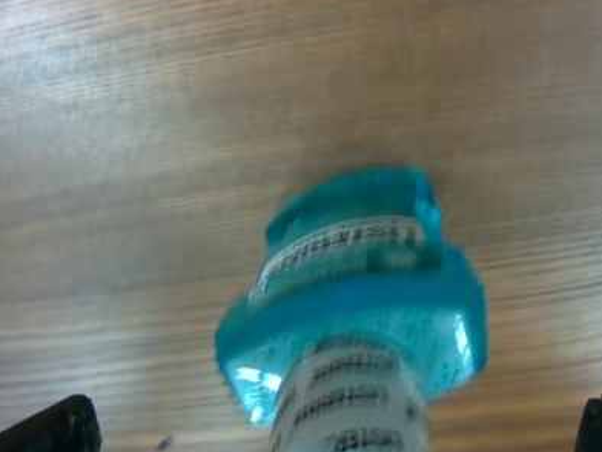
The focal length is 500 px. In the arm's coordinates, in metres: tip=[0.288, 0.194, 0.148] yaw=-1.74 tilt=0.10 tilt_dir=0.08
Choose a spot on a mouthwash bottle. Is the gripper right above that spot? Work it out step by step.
Mouthwash bottle: at (350, 337)
Spot straight below the gripper: (339, 357)
Gap right in the picture: about 0.003 m
Gap up in the picture: about 0.001 m
Picture right, in the arm's axes = (cos(yaw), sin(yaw)) = (cos(-1.74), sin(-1.74)) = (-0.168, -0.986)
Picture up, in the arm's axes = (-sin(yaw), cos(yaw)) = (0.986, -0.168)
Move = gap right * picture right + gap up * picture up = 0.003 * (-0.168, -0.986) + 0.001 * (0.986, -0.168) = (0.000, -0.003) m
Goal = tip + move = (0.288, 0.194) + (0.000, -0.003) = (0.288, 0.191) m
Length of the move = sqrt(0.000^2 + (-0.003)^2) = 0.003 m
Lined up (within 0.02 m)? 0.003 < 0.02, so yes
